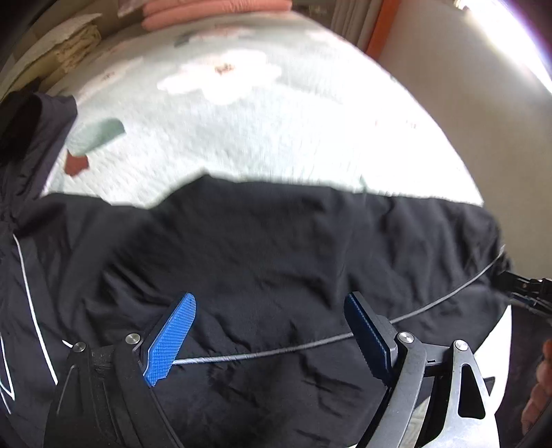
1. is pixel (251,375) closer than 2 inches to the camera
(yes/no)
No.
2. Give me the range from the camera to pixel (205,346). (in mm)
136 millimeters.
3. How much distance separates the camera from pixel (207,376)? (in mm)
127 millimeters.
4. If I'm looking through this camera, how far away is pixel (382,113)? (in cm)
26.0 centimeters.
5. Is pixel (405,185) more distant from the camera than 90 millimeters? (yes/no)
Yes.
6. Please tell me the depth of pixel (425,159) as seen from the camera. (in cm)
23.5 centimeters.
